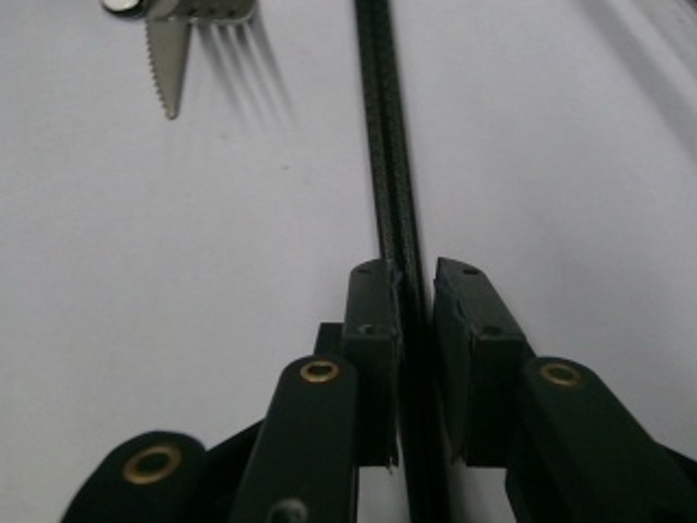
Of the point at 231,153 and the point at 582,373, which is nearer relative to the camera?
the point at 582,373

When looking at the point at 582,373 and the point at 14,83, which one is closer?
the point at 582,373

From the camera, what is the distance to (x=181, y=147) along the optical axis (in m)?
0.14

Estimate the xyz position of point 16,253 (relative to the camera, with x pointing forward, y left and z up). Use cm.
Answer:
(13.1, 9.0, 0.2)

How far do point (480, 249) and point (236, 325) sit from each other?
0.06 meters

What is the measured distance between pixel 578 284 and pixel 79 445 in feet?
0.40

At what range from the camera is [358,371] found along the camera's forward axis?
72 millimetres

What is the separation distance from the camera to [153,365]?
0.12m

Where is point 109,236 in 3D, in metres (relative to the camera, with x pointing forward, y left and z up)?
(0.130, 0.064, 0.007)

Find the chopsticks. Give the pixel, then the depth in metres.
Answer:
(384,131), 0.132 metres

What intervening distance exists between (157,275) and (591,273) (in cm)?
10.8

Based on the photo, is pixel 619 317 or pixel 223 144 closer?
pixel 619 317

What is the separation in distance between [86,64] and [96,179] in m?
0.05

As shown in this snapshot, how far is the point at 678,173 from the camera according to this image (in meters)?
0.12

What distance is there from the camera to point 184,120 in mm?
142

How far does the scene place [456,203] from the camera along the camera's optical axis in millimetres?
122

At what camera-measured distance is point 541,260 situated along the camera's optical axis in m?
0.11

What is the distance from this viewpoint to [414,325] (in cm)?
9.3
